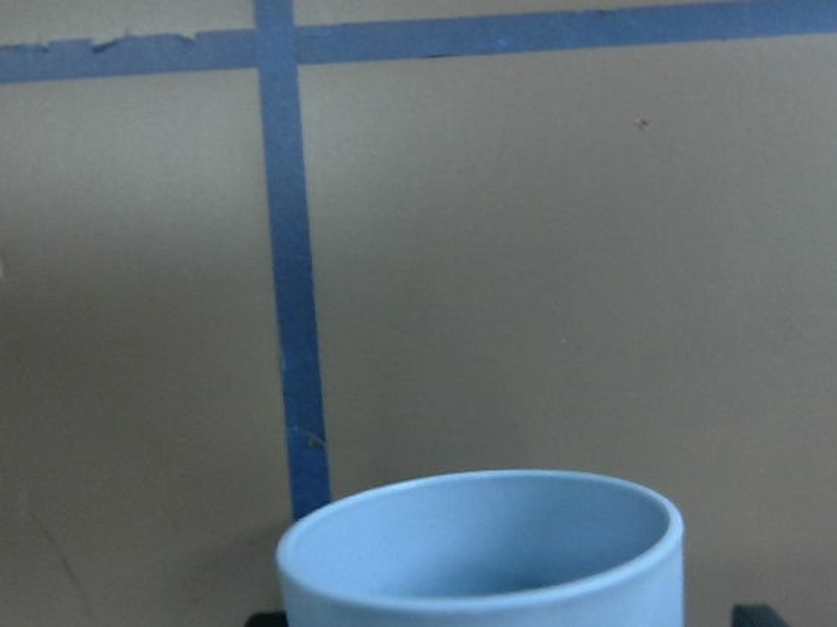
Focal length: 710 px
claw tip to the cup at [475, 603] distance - 60 mm
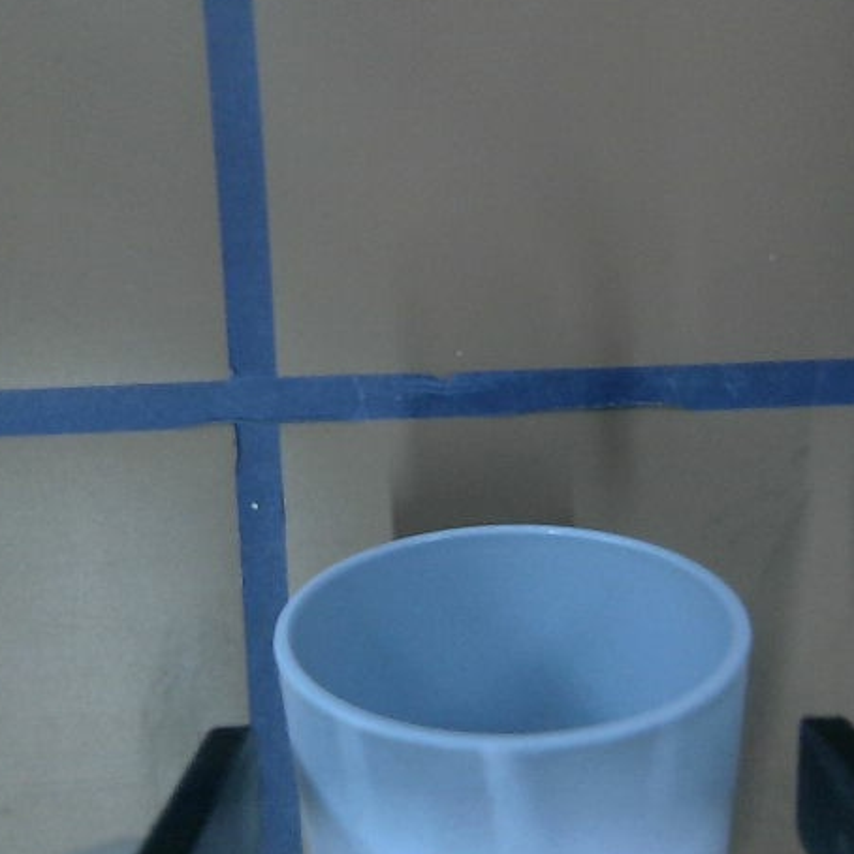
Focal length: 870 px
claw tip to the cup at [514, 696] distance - 25 mm
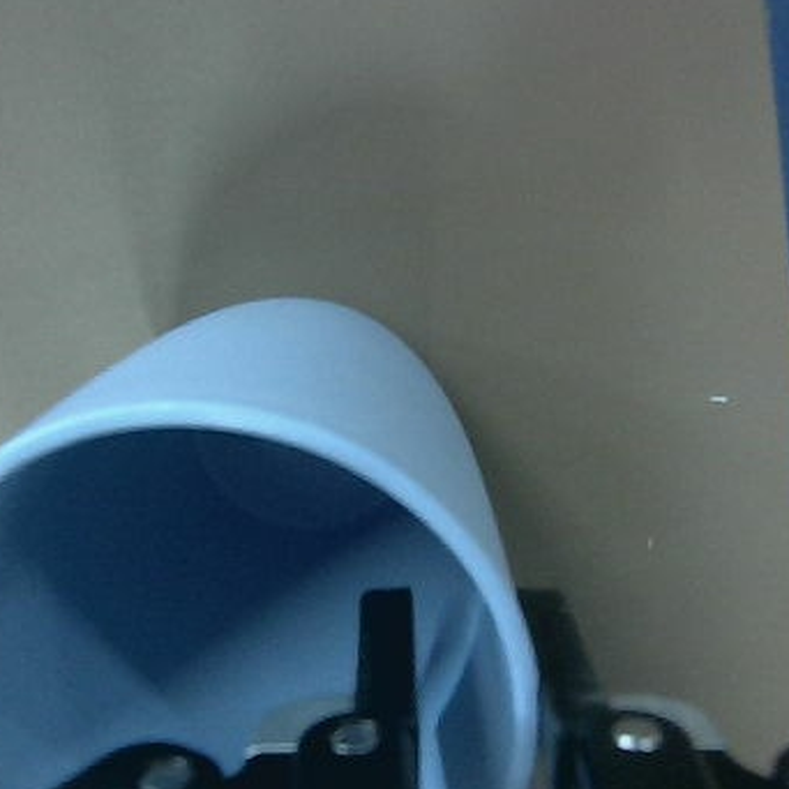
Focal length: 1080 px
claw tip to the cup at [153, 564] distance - 67 mm
